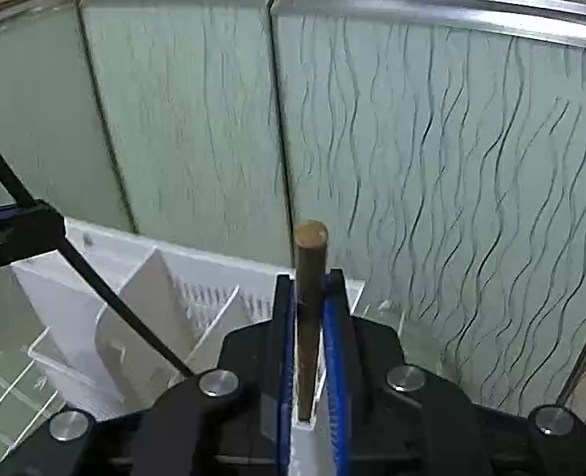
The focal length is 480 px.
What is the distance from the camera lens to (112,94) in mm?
819

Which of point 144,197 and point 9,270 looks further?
point 144,197

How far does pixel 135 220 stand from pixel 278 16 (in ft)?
2.121

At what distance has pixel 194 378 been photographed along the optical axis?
0.085 metres

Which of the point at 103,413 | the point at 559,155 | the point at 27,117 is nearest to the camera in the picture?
the point at 103,413

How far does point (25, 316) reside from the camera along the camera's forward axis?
0.874m

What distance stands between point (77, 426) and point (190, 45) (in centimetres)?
64.6

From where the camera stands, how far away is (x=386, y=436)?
76 mm

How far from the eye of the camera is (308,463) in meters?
0.251

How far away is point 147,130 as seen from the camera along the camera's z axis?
2.653ft

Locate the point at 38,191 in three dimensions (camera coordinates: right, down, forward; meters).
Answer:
(-0.483, -0.076, 0.819)

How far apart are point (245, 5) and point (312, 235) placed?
518 mm

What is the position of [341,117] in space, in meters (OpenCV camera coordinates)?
(0.057, -0.141, 0.549)

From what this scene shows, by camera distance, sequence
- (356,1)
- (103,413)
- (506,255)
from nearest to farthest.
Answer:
1. (103,413)
2. (356,1)
3. (506,255)

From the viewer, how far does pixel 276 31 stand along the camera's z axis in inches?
21.02

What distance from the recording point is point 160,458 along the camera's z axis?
66 mm

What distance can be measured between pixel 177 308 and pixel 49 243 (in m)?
0.168

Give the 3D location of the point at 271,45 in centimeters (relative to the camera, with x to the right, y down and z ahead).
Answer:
(-2.7, -23.2, 55.0)

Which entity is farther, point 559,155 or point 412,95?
point 412,95

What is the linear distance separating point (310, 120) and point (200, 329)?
1.086ft

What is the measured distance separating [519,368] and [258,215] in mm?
451

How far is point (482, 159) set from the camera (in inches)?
18.52

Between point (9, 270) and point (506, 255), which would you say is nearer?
point (506, 255)
